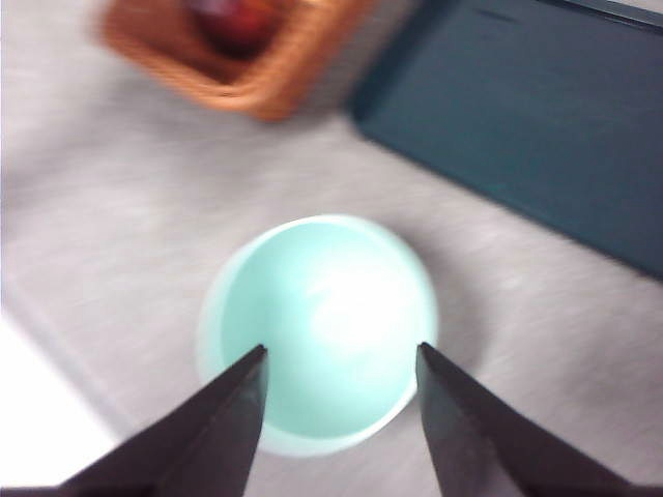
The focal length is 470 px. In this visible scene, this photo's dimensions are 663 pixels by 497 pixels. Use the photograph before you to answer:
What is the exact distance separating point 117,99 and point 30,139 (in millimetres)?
96

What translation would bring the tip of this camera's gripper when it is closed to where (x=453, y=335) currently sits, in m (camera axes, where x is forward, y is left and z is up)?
(0.145, -0.064, -0.021)

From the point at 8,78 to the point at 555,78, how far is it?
52.5 cm

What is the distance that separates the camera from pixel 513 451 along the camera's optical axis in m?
0.074

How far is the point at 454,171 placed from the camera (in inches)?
11.77

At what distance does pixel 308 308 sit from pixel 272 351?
3.4cm

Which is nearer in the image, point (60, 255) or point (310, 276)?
point (310, 276)

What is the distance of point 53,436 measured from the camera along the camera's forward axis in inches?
12.51

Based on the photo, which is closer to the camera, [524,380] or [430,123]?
[524,380]

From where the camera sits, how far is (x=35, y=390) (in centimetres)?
33.6

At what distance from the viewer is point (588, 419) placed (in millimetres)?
234

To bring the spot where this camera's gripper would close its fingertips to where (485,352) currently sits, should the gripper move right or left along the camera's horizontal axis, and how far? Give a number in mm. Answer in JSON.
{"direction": "right", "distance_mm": 80}

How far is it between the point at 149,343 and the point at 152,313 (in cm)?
2.1

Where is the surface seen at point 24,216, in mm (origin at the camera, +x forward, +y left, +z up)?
(404, 272, 26)

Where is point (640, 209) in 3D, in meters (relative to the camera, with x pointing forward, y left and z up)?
(0.260, -0.167, 0.021)

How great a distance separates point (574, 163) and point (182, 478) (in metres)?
0.279

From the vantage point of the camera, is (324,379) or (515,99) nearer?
(324,379)

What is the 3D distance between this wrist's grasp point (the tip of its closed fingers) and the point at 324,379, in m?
0.158

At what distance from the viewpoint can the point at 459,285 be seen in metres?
0.278

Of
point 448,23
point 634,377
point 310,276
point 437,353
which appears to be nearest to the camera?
point 437,353

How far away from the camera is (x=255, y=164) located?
13.96 inches

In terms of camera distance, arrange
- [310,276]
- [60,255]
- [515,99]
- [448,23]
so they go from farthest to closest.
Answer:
[60,255] → [448,23] → [515,99] → [310,276]

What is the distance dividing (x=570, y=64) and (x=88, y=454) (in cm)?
40.4

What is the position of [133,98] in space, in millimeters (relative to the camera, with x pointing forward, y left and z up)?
(420, 185, 133)

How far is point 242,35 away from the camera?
13.84 inches

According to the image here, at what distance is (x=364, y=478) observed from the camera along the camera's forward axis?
0.254 meters

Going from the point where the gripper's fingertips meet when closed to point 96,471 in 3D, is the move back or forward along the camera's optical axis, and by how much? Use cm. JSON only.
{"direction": "back", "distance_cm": 5.3}
